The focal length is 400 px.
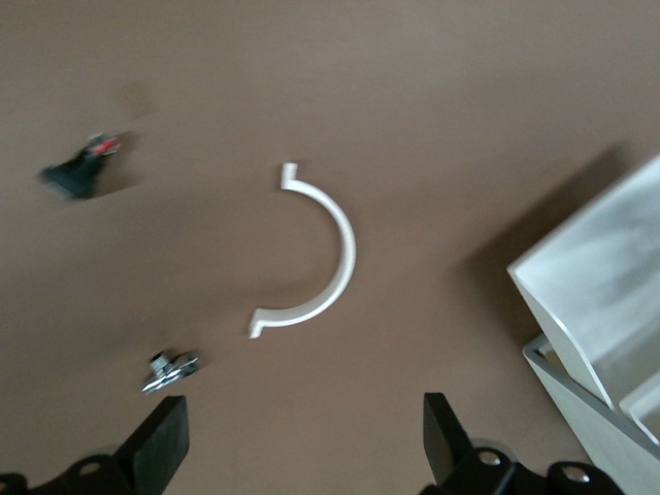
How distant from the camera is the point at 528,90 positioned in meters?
0.438

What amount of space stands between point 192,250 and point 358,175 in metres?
0.192

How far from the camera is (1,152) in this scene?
14.02 inches

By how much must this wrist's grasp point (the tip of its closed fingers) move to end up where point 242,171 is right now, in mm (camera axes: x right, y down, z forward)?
(-81, -143, 239)

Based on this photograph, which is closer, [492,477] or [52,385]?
[492,477]

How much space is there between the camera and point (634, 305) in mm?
489

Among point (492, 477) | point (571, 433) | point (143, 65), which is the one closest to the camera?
point (492, 477)

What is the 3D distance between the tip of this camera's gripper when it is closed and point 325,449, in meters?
0.418

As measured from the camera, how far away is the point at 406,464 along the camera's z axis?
569mm

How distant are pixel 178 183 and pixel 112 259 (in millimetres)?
104

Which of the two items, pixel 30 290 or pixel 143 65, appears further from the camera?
pixel 30 290

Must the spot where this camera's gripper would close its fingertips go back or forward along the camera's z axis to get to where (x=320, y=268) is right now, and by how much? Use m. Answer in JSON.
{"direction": "forward", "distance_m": 0.287}

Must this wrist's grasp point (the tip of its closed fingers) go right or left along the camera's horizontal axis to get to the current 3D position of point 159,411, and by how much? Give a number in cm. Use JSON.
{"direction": "left", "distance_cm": 4.9}

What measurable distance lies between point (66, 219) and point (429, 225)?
0.378m

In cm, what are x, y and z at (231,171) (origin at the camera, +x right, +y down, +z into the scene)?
(-10.2, -8.1, 40.1)

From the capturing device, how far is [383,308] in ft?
1.588

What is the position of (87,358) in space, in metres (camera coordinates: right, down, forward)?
(-0.266, 0.115, 0.428)

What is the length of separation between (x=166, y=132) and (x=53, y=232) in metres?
0.148

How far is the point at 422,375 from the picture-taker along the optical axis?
527 mm

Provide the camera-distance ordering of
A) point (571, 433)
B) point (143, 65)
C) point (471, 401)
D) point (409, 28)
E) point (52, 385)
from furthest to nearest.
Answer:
point (571, 433)
point (471, 401)
point (52, 385)
point (409, 28)
point (143, 65)

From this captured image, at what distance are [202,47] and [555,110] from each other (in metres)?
0.384

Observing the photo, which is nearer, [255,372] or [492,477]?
[492,477]

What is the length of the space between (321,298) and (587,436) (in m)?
0.421

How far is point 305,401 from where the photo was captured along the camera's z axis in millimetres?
502

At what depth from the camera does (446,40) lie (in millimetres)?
405

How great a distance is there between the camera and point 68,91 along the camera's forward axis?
13.88 inches

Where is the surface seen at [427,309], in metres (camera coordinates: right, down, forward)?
(0.117, 0.072, 0.498)
